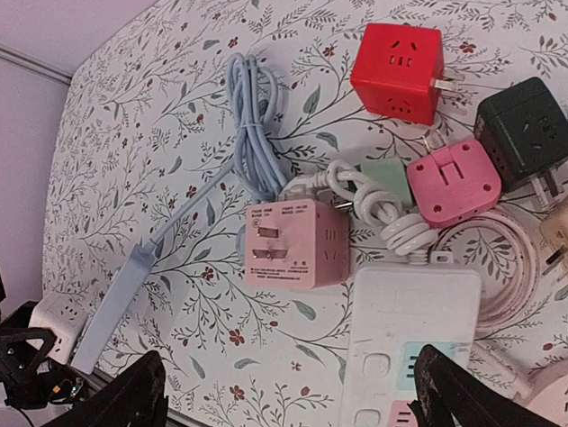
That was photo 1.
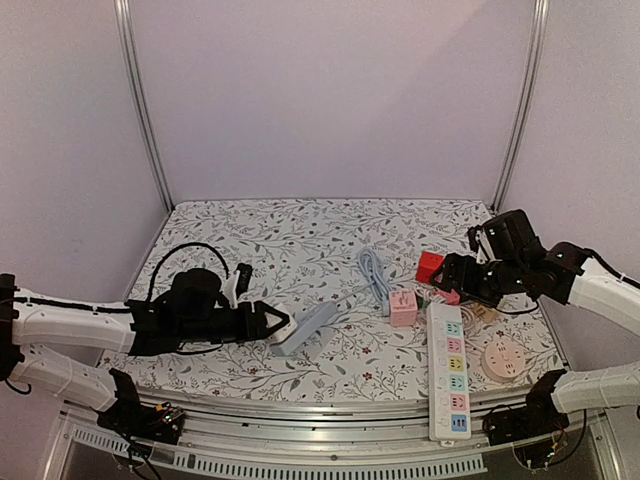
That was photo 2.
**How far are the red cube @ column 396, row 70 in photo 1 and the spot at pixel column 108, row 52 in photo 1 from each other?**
26.3 inches.

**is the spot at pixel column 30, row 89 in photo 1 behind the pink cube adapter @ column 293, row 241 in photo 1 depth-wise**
Yes.

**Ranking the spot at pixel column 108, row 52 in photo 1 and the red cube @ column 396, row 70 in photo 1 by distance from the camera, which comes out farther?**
The spot at pixel column 108, row 52 in photo 1.

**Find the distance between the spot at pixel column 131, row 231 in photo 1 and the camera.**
15.6 inches.

